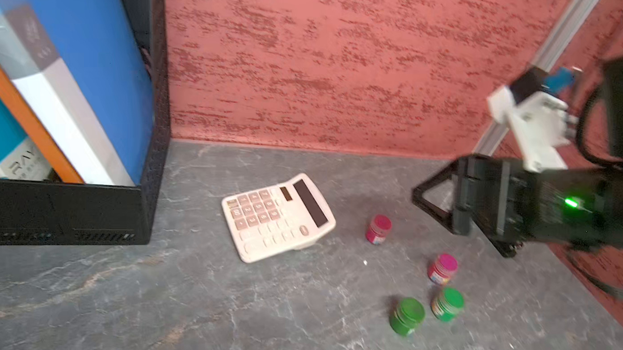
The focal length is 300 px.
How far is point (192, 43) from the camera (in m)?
0.489
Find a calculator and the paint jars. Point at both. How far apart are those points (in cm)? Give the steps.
Calculator: at (278, 216), depth ≈ 45.2 cm
Paint jars: at (442, 269), depth ≈ 46.2 cm
Gap across the image ≈ 26.1 cm
Depth gap = 46.2 − 45.2 = 1.0 cm
Straight-line distance = √(gap across the image² + depth gap²) = √(26.1² + 1.0²) = 26.1 cm
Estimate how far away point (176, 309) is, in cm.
33.9
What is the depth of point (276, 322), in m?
0.362
